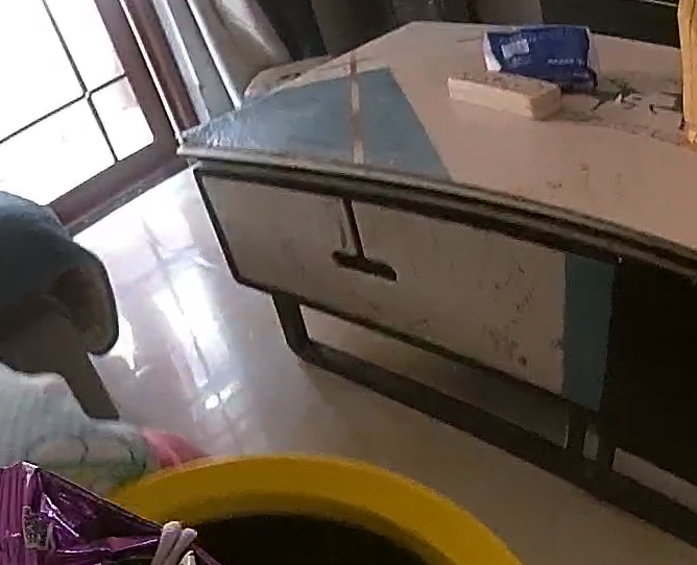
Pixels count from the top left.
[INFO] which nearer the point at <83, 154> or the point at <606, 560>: The point at <606, 560>.
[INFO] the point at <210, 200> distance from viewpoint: 1.01 m.
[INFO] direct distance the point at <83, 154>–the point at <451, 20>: 1.40 m.
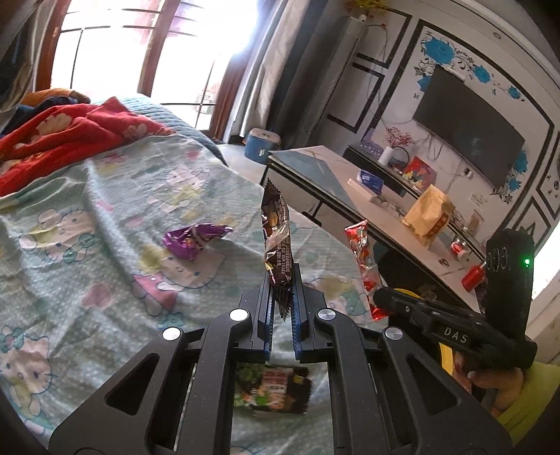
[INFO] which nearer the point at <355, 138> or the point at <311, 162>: The point at <311, 162>.
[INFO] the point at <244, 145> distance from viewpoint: 2.10 m.
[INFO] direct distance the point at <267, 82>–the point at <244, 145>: 0.71 m.
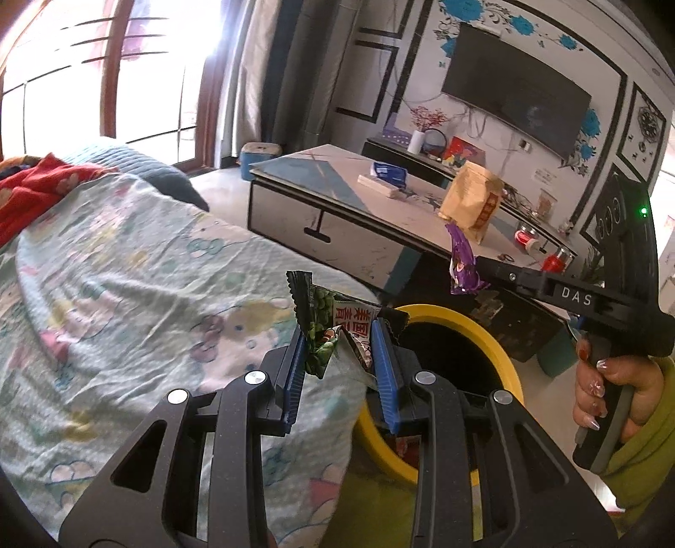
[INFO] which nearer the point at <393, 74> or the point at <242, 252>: The point at <242, 252>.
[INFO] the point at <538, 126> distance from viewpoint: 1.41 m.
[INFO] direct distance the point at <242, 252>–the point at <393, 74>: 2.39 m.
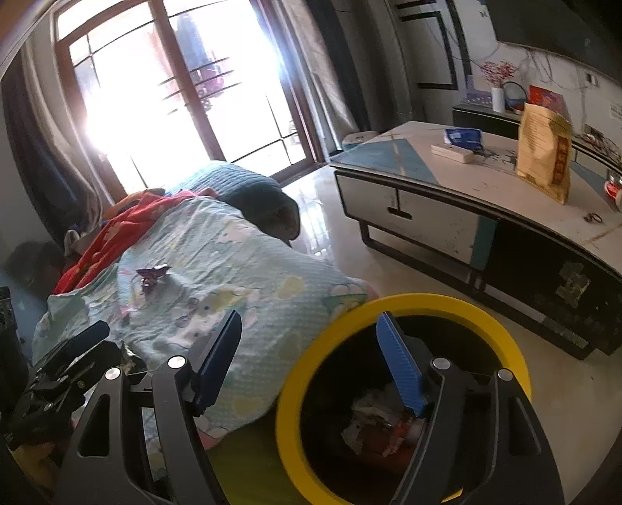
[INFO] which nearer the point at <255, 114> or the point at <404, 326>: The point at <404, 326>.
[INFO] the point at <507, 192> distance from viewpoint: 0.48 m.
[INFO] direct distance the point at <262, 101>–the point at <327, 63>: 0.63 m.
